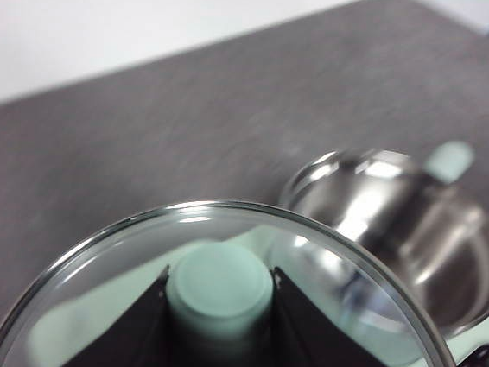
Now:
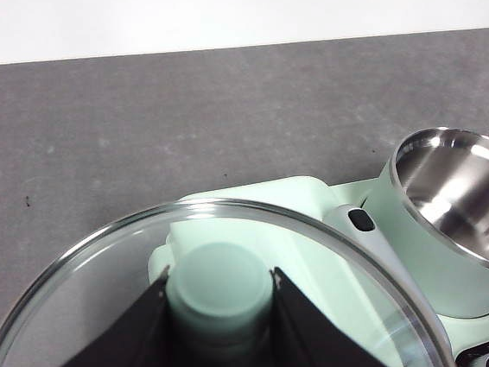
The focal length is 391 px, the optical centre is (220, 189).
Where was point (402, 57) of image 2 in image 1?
[291, 45]
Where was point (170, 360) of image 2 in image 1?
on the gripper
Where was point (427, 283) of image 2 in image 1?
hidden
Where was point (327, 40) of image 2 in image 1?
[211, 40]
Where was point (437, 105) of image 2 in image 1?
[334, 95]
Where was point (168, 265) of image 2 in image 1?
moved
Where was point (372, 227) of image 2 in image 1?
hidden
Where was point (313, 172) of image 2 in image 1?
hidden
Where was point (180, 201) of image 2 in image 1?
moved
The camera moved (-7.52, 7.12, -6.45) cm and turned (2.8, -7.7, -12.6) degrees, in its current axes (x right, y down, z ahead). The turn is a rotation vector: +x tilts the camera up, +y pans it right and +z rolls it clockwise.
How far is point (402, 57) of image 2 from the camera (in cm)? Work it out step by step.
Match in image 1: (291, 45)
Lens distortion: small
Without the rotation = (291, 45) rotated by (-2.8, 7.7, 12.6) degrees = (374, 86)
Parallax in y = 86 - 57 = 29 px
Pixels from centre = 86 - 189 = -103 px
Depth = (focal length * move down - pixels from centre * move ahead) / parallax = (391 * 7.12 - (-103) * (-6.45)) / 29 = (2783.92 - 664.35) / 29 = 2119.57 / 29 = 73.1 cm
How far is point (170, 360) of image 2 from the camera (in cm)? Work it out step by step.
Match in image 1: it moves with the camera, so can't triangulate
Depth: about 10.5 cm
